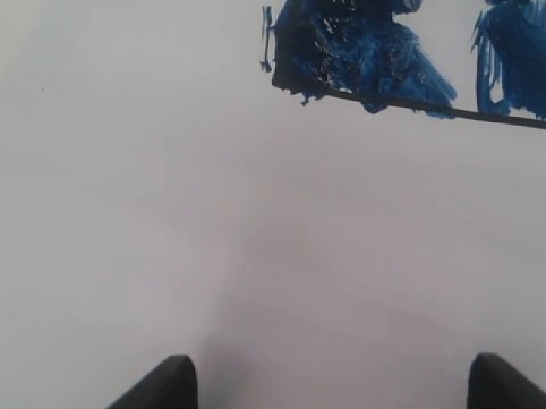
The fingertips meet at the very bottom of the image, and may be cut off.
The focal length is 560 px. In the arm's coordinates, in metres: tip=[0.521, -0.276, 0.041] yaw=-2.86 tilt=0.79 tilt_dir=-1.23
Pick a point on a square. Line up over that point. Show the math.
Square: at (418, 62)
Spot straight below the gripper: (334, 402)
Offset right in the picture ≈ 0.024 m
Offset up in the picture ≈ 0.094 m
Picture right, in the arm's axes = (cos(yaw), sin(yaw)) = (cos(-2.86), sin(-2.86)) = (-0.961, -0.278)
Picture up, in the arm's axes = (-sin(yaw), cos(yaw)) = (0.278, -0.961)
Move = offset right * picture right + offset up * picture up = 0.024 * (-0.961, -0.278) + 0.094 * (0.278, -0.961) = (0.003, -0.097) m
Goal = tip + move = (0.521, -0.276) + (0.003, -0.097) = (0.524, -0.373) m
Distance to move = sqrt(0.003^2 + (-0.097)^2) = 0.097 m
Lined up before moving (within 0.02 m)? 0.097 >= 0.02, so no
